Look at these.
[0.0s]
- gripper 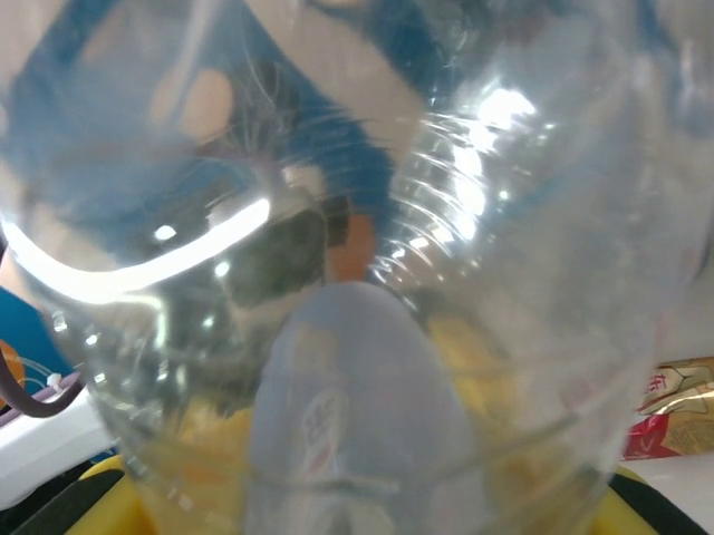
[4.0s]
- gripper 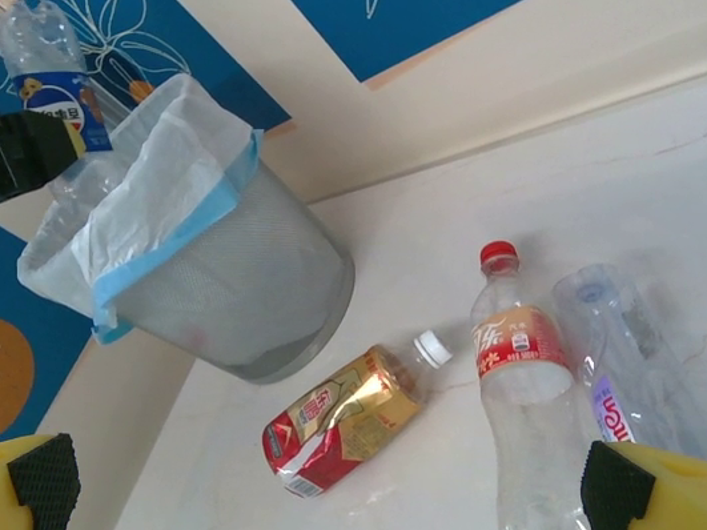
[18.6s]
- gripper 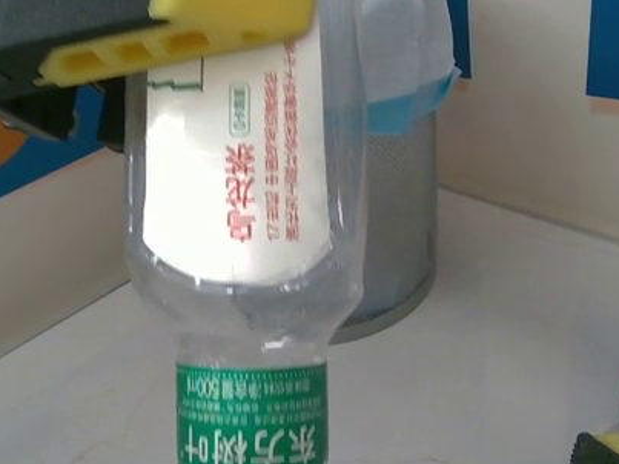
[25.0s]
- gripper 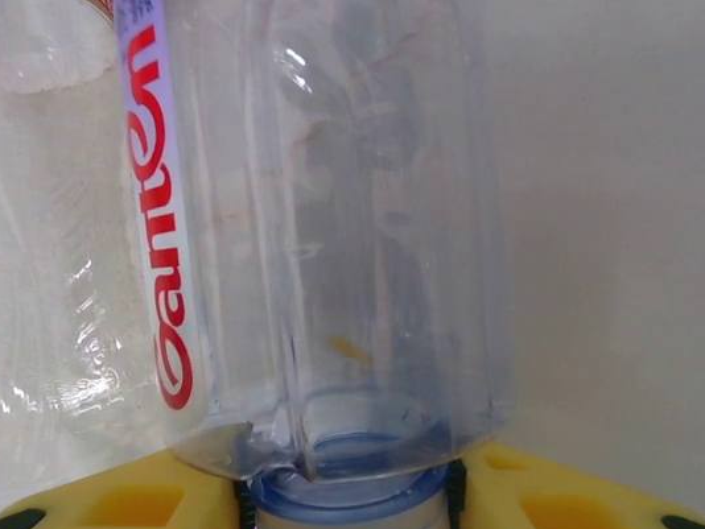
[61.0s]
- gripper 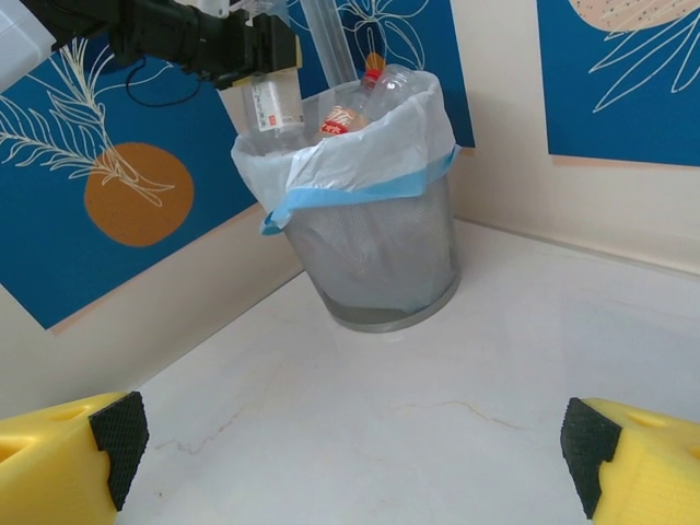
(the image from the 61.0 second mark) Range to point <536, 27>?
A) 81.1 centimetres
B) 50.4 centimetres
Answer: B) 50.4 centimetres
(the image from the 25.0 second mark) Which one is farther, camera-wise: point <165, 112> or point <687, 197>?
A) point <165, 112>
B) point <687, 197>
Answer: B) point <687, 197>
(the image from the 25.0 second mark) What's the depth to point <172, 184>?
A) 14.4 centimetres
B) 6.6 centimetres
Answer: B) 6.6 centimetres
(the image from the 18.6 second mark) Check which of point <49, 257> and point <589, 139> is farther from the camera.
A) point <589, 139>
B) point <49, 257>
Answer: B) point <49, 257>
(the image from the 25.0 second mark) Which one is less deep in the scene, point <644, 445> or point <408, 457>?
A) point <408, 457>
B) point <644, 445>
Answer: A) point <408, 457>
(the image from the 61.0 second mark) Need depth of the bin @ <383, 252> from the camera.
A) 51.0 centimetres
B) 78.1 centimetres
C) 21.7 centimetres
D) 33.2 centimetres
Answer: A) 51.0 centimetres
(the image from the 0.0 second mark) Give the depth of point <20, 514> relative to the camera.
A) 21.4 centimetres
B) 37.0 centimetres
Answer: B) 37.0 centimetres
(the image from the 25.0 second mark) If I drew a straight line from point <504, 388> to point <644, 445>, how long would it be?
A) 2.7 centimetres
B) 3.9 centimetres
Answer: A) 2.7 centimetres
